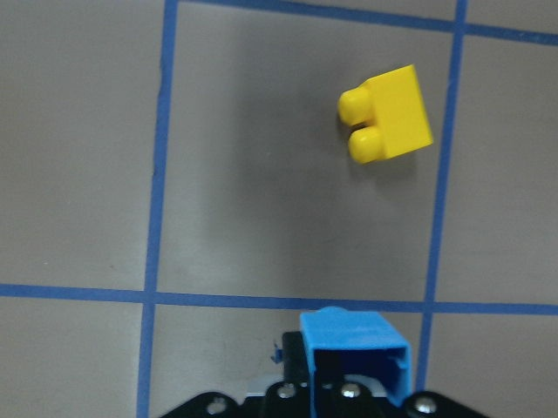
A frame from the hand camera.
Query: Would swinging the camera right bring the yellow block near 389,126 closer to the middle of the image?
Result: Yes.
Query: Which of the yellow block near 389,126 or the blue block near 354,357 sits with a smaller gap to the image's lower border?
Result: The blue block.
